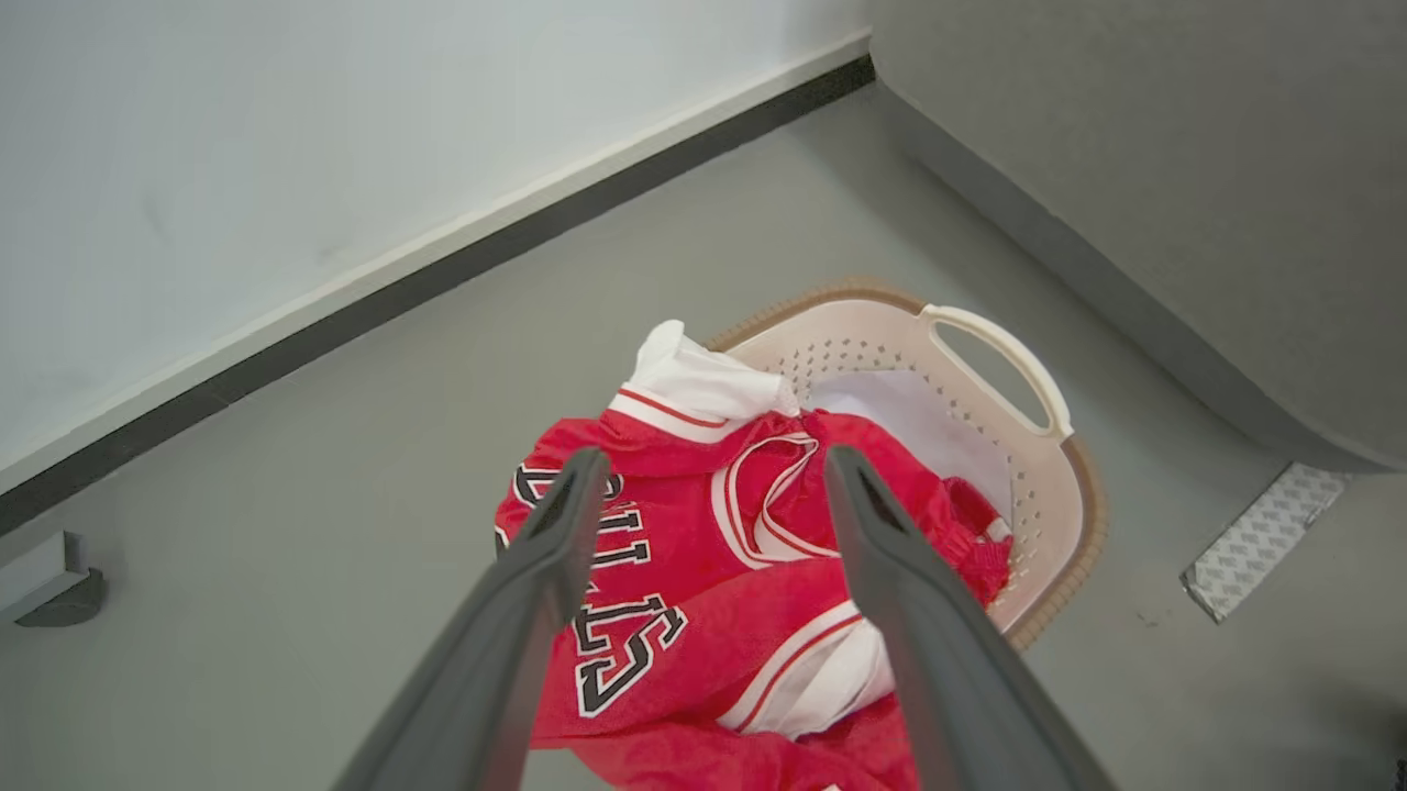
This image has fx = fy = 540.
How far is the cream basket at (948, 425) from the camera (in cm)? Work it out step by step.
Actual size ≈ 22.7 cm
Edge pixels: (814, 294), (1091, 564)
Apparent size = sqrt((1091 - 814)^2 + (564 - 294)^2) = 387 px
Distance = focal length * actual size / apparent size = 540 * 22.7 / 387 = 31.7 cm
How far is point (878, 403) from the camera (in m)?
0.427
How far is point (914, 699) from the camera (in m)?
0.069
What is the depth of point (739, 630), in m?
0.292
